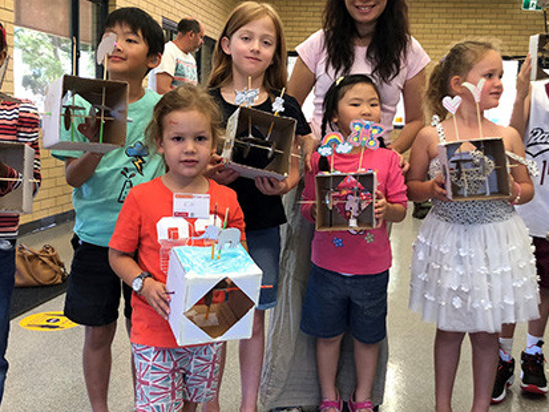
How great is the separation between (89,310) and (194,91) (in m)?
0.72

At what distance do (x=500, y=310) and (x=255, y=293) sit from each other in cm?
89

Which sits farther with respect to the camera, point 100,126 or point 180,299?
point 100,126

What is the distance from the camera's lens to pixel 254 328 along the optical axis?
1.81 metres

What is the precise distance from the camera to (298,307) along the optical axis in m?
2.03

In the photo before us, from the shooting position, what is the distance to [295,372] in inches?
79.8

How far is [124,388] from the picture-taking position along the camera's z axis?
2230 mm

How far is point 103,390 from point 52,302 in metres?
1.55

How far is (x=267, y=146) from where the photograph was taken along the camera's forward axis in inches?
60.0

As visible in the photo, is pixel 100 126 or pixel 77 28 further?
pixel 77 28

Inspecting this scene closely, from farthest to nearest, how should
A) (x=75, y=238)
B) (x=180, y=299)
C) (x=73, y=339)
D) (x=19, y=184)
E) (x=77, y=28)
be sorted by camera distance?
(x=77, y=28), (x=73, y=339), (x=75, y=238), (x=19, y=184), (x=180, y=299)

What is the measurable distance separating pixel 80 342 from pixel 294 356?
116 centimetres

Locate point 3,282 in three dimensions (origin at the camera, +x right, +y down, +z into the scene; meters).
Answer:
(-0.72, 0.20, 1.54)

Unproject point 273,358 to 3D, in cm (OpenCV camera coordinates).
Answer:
(0, 54, 203)

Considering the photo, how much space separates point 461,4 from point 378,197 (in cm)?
860

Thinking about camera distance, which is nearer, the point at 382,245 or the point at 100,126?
the point at 100,126

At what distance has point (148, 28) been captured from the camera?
1.71 metres

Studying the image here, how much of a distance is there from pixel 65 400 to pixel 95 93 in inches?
49.1

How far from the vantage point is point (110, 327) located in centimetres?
177

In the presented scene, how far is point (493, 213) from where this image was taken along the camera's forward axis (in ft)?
5.70

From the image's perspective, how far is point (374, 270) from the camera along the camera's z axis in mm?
1786

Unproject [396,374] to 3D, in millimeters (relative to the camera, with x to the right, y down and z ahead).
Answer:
(520, 714, 2412)

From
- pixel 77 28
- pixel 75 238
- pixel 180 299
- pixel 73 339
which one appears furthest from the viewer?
pixel 77 28
